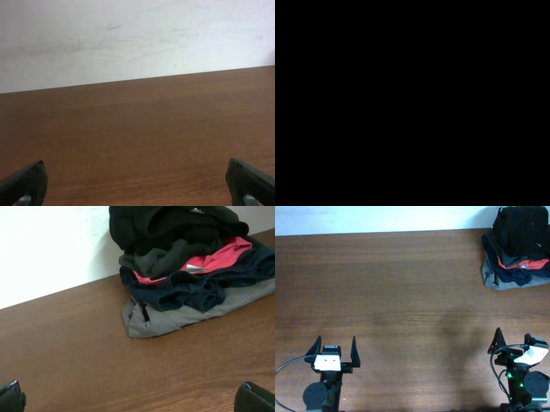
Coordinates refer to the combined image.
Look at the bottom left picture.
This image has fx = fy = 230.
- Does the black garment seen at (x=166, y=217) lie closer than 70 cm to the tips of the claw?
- Yes.
